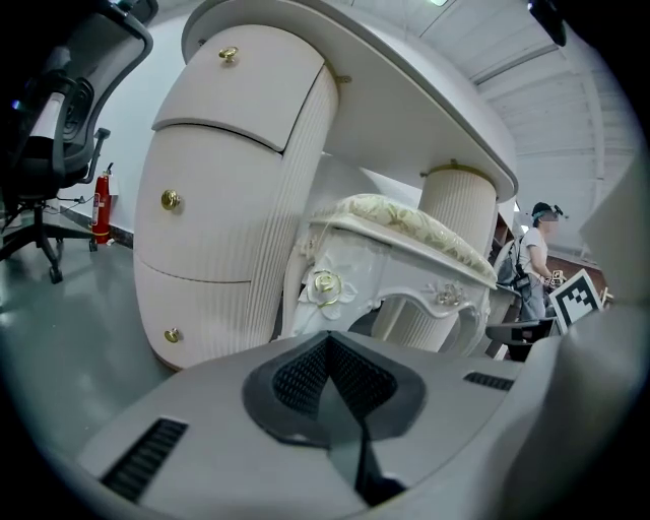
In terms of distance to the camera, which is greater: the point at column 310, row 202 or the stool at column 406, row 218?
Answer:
The point at column 310, row 202.
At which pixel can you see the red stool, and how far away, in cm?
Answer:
No red stool in view, so I can't say.
